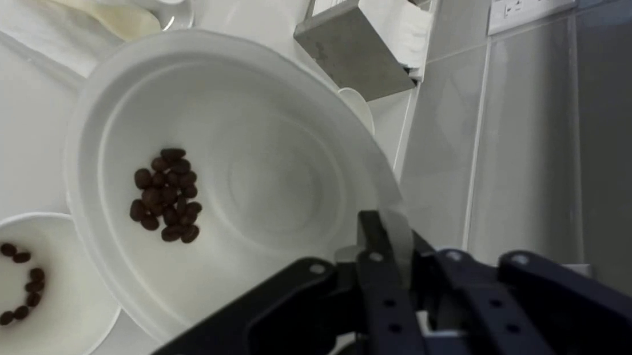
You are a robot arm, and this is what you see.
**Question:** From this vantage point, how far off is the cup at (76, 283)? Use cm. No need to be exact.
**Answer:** 29cm

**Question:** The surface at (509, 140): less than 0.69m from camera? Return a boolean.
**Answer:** True

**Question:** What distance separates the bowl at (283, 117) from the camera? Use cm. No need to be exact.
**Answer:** 18cm

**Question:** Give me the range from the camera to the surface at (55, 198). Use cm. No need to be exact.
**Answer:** 34cm

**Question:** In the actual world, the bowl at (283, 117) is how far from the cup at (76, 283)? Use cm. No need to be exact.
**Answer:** 22cm

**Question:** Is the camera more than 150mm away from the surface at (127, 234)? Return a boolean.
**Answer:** True

